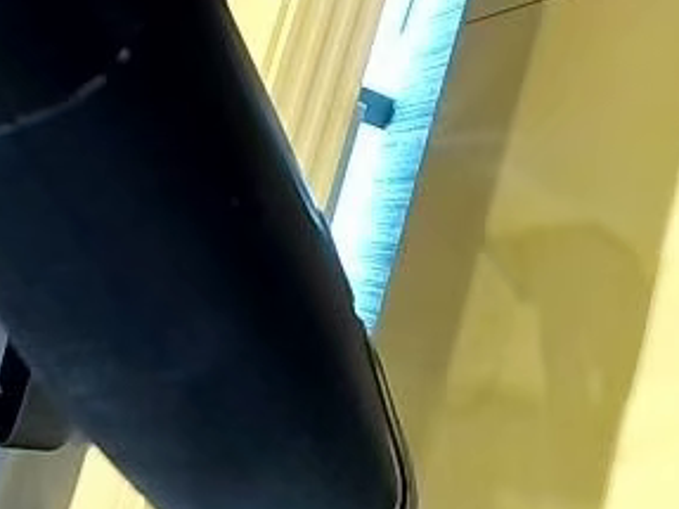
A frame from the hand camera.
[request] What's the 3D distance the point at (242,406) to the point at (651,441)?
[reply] 0.468 m
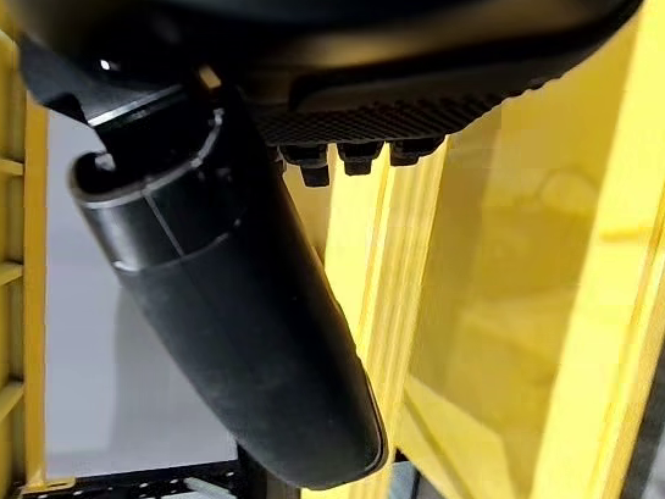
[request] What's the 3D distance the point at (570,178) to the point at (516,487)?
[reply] 0.440 m
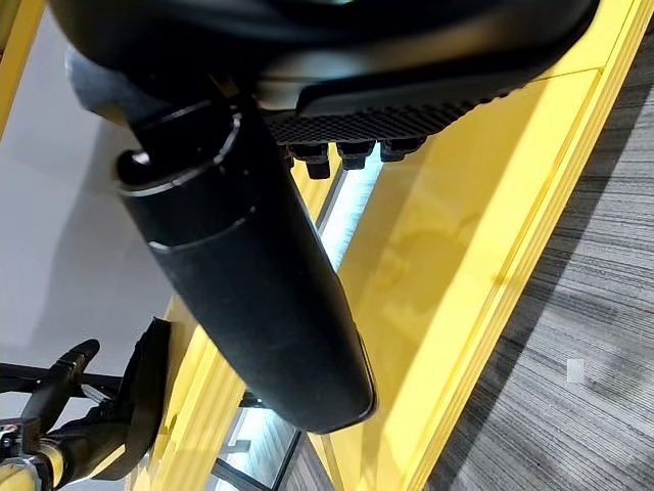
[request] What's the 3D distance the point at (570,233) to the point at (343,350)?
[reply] 0.664 m
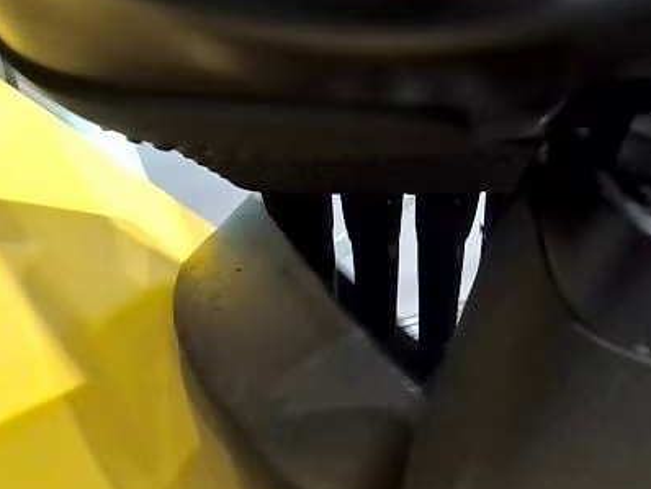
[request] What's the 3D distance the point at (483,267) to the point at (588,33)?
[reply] 0.031 m
